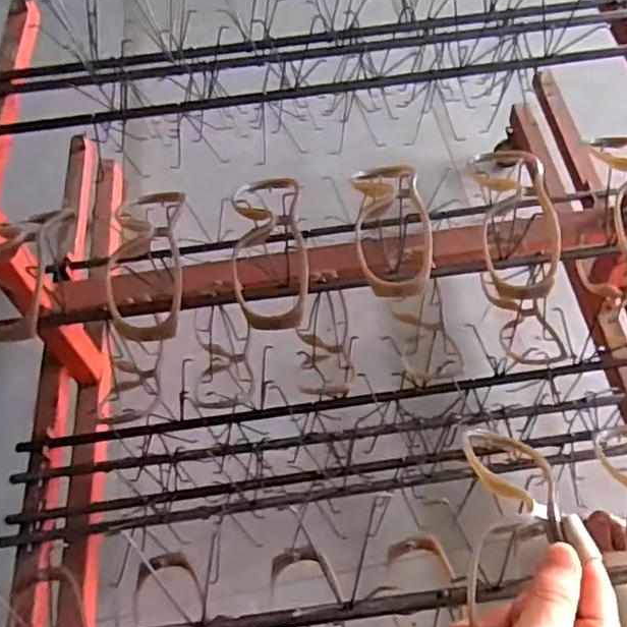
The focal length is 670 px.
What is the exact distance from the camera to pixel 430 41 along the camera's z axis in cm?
72.1

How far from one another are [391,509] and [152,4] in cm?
60.1

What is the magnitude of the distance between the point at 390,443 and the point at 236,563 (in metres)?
0.220

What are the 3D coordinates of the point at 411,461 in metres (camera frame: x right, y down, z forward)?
(0.105, 0.158, 0.711)

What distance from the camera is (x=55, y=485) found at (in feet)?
2.470

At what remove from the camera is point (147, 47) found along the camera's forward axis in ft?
2.327

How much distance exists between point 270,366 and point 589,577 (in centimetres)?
43.2

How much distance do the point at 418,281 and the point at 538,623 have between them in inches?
9.43

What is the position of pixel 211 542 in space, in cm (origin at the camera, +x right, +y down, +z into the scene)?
(-11.5, 25.7, 76.3)

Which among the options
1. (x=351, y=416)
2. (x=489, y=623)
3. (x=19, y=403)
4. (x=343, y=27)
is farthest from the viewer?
(x=19, y=403)

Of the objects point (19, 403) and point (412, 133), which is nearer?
point (412, 133)

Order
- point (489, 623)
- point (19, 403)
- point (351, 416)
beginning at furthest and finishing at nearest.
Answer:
point (19, 403)
point (351, 416)
point (489, 623)

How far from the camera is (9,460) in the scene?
0.887 meters

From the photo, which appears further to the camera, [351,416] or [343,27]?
[351,416]

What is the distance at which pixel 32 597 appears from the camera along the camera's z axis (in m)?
0.689

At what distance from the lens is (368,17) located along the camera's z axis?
70.3 cm

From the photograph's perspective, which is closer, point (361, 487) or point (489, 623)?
point (489, 623)

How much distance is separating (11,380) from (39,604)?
31.6 centimetres

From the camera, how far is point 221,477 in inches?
30.93

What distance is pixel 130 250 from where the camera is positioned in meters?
0.514

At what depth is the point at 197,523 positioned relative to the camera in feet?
2.516

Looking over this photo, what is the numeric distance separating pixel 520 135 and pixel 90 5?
0.665 metres

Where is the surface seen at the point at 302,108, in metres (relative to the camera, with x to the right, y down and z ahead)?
(-0.012, -0.243, 0.780)
